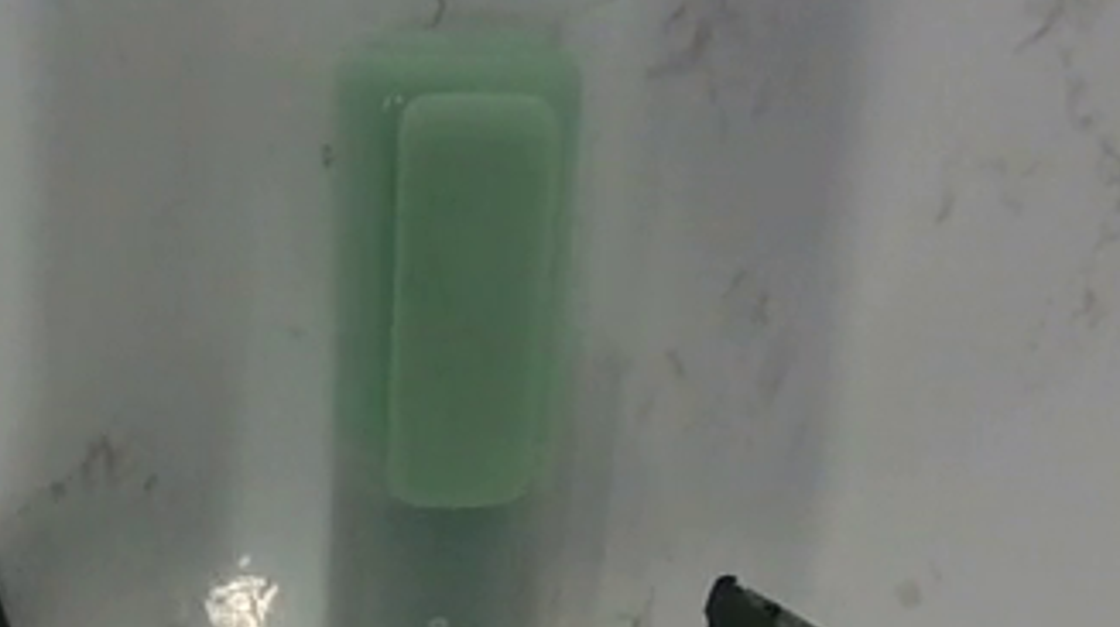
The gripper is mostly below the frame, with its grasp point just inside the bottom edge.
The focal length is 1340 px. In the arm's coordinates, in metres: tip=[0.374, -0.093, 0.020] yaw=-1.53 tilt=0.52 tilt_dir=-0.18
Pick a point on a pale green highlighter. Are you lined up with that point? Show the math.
Pale green highlighter: pixel (453, 125)
Spot straight below the gripper: (341, 591)
Error right in the picture: about 0.008 m
Error up in the picture: about 0.055 m
Picture right, in the arm's axes = (cos(yaw), sin(yaw)) = (cos(-1.53), sin(-1.53)) = (0.041, -0.999)
Picture up, in the arm's axes = (-sin(yaw), cos(yaw)) = (0.999, 0.041)
Move = error right * picture right + error up * picture up = 0.008 * (0.041, -0.999) + 0.055 * (0.999, 0.041) = (0.055, -0.006) m
Goal = tip + move = (0.374, -0.093) + (0.055, -0.006) = (0.429, -0.099) m
Length of the move = sqrt(0.055^2 + (-0.006)^2) = 0.055 m
Lined up (within 0.02 m)? 0.055 >= 0.02, so no
